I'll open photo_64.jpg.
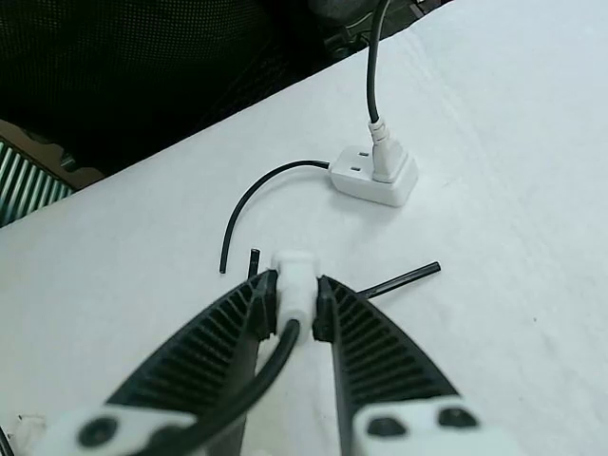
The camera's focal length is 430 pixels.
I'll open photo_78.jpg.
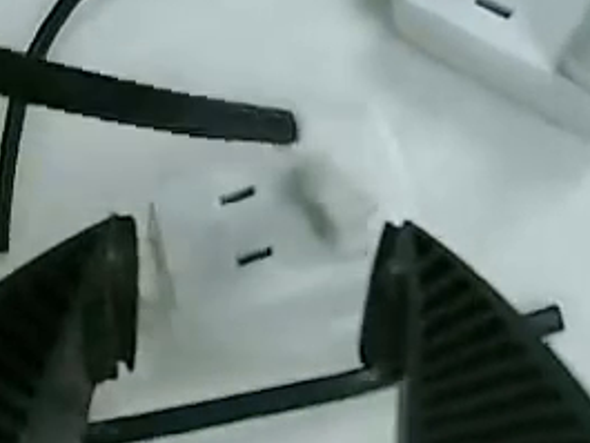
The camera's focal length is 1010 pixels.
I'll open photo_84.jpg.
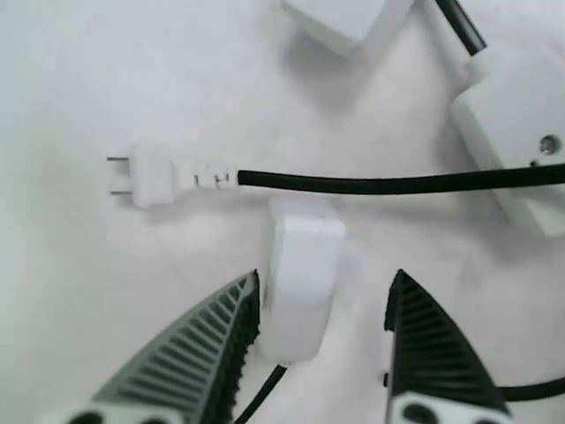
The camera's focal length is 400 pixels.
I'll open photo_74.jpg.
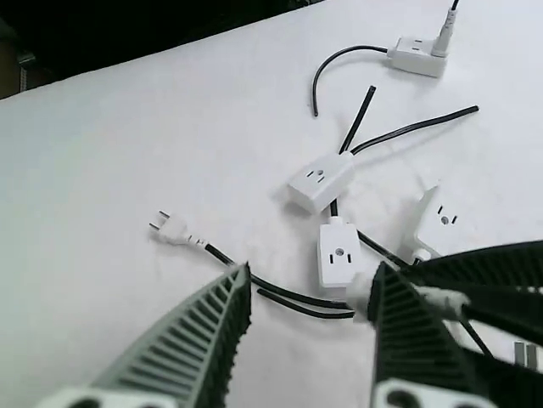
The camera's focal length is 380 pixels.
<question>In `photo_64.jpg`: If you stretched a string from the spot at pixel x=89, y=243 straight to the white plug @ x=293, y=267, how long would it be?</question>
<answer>29.3cm</answer>
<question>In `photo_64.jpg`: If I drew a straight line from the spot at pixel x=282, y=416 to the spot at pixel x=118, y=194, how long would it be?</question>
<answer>26.2cm</answer>
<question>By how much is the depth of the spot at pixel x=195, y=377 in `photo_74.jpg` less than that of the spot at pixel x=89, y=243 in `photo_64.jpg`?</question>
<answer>28.9cm</answer>
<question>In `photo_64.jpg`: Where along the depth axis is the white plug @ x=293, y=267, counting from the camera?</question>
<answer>14.2cm</answer>
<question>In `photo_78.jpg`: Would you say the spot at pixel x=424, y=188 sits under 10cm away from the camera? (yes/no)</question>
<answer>no</answer>
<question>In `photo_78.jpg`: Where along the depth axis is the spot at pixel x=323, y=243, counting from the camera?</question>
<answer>19.4cm</answer>
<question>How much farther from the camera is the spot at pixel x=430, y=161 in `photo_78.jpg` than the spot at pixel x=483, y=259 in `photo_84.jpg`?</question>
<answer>8.0cm</answer>
